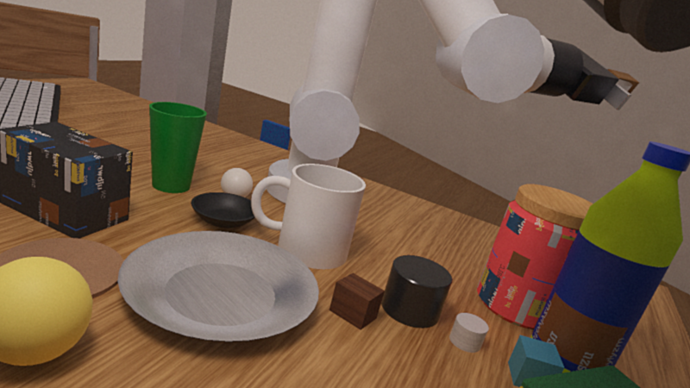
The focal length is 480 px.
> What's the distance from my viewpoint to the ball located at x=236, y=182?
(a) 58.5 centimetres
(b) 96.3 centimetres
(a) 58.5 centimetres
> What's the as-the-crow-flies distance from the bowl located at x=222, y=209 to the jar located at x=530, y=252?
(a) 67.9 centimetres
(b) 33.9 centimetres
(b) 33.9 centimetres
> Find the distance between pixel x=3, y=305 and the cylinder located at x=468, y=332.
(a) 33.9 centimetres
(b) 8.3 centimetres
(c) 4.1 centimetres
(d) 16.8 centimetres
(a) 33.9 centimetres
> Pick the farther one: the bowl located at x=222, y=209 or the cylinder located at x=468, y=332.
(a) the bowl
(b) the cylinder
(a) the bowl
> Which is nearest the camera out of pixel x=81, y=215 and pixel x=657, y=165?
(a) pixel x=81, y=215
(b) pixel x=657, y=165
(b) pixel x=657, y=165
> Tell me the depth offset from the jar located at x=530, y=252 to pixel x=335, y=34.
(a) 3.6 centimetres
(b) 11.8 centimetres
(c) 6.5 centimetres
(b) 11.8 centimetres
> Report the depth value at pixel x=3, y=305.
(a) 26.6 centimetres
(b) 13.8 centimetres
(a) 26.6 centimetres
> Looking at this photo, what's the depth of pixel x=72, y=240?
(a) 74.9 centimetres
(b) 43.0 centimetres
(b) 43.0 centimetres
